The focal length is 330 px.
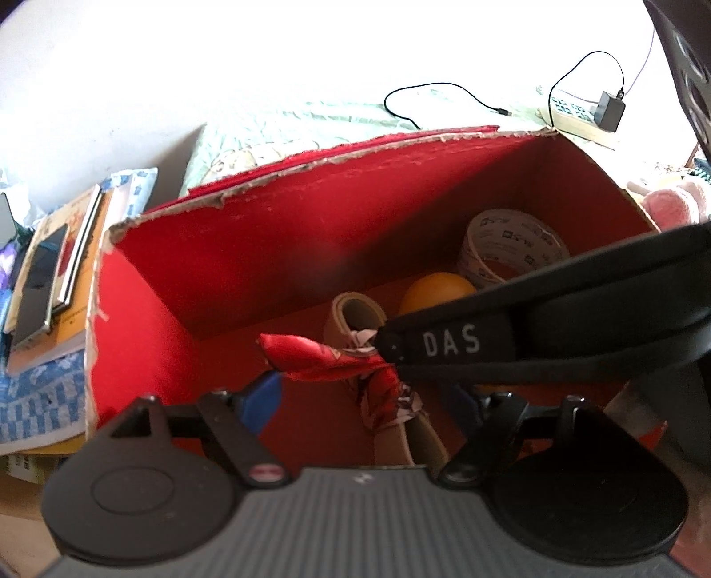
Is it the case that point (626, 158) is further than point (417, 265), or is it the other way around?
point (626, 158)

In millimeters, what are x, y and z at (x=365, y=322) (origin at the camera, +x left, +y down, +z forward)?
(1, 18, 216)

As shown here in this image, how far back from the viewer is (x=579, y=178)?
0.181 m

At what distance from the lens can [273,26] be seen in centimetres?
35.5

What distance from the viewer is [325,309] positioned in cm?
24.8

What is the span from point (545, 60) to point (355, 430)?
735mm

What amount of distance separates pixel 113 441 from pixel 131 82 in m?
0.557

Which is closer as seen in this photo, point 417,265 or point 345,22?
point 417,265

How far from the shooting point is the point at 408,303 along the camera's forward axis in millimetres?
200

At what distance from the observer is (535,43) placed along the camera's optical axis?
445 millimetres

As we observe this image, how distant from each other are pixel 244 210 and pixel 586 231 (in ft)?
0.720

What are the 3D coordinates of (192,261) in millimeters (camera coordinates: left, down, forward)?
(98, -19, 167)

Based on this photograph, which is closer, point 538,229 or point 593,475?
point 593,475

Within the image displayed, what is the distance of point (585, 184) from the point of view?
0.585ft

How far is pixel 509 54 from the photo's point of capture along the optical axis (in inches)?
18.22

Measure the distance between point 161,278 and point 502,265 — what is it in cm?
26.2

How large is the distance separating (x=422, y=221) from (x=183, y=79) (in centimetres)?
46.0

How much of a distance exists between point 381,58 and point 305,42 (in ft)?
0.426

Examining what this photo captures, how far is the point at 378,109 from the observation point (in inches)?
17.63

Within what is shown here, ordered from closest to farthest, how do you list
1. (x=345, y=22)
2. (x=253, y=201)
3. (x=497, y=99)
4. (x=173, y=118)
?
(x=253, y=201)
(x=345, y=22)
(x=173, y=118)
(x=497, y=99)

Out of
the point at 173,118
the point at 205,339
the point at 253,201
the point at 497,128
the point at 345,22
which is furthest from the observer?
the point at 173,118

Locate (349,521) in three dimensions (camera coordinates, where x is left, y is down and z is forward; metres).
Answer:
(0.003, 0.038, 0.046)

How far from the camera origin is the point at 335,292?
0.801 feet
